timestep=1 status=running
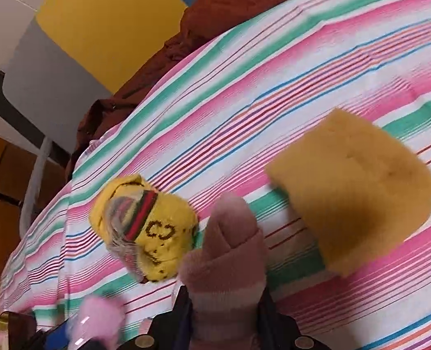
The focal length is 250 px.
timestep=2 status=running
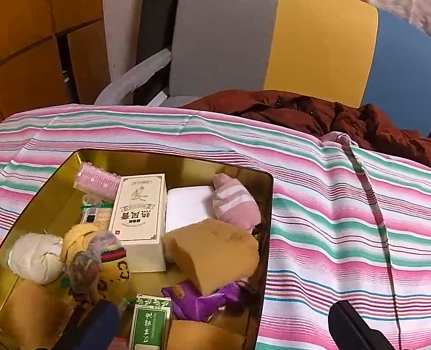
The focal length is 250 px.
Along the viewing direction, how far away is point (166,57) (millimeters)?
approximately 902 mm
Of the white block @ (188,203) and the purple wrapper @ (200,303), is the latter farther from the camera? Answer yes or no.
no
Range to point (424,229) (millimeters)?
approximately 306 mm
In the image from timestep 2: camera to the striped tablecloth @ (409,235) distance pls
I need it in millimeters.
approximately 291 mm
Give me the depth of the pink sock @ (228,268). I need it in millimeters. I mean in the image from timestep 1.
approximately 94 mm
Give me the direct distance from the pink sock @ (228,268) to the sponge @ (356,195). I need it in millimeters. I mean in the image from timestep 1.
approximately 59 mm
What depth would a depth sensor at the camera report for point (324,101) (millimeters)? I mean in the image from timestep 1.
approximately 154 mm
